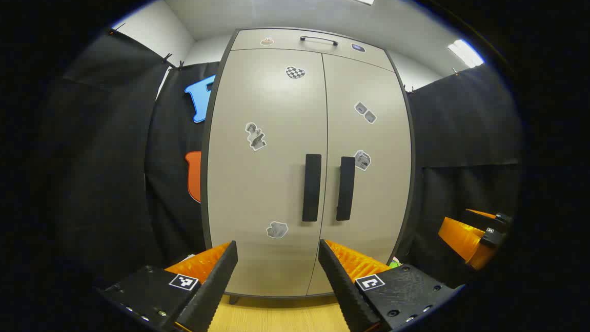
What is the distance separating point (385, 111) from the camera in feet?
1.16

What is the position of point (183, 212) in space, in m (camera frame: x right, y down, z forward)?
(-0.527, 0.246, 0.616)

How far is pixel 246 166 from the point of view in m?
0.31

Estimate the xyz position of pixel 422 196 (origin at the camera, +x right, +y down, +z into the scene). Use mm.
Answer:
(937, 236, 914)

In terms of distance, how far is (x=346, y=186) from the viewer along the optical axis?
30.4cm

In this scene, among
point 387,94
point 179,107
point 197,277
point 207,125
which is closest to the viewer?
point 197,277

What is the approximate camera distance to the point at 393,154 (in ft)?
1.16

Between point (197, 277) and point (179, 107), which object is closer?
point (197, 277)

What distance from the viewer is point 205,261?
3.51 inches

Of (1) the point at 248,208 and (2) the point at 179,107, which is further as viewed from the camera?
(2) the point at 179,107

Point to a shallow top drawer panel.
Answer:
(310, 41)

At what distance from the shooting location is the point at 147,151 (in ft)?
1.87

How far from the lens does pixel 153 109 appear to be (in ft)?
1.89

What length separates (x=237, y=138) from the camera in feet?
1.01

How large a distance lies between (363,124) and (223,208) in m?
0.37

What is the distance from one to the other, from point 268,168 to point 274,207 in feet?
0.30

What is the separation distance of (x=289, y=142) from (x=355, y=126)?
155mm

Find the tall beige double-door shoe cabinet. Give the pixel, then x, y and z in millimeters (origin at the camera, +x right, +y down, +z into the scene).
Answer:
(310, 165), at (29, -1, 296)

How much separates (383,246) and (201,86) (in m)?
1.10
